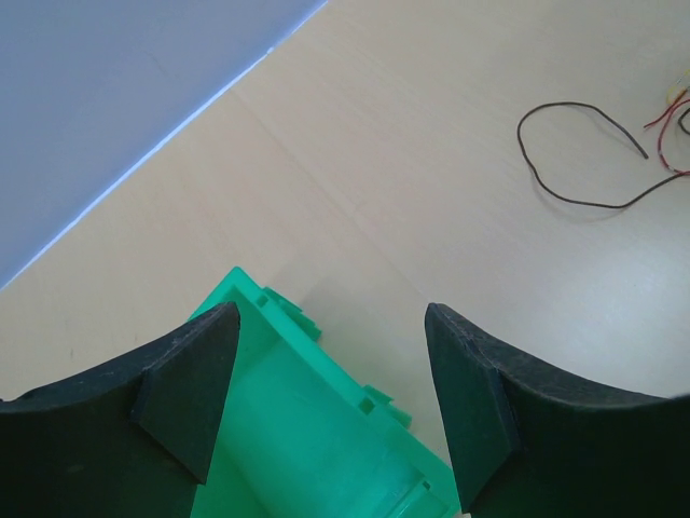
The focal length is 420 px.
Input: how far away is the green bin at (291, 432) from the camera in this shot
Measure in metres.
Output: 0.290
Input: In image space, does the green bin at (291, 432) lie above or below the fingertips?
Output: below
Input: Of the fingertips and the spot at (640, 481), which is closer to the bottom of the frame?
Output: the spot at (640, 481)
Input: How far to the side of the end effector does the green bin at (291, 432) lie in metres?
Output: 0.033 left
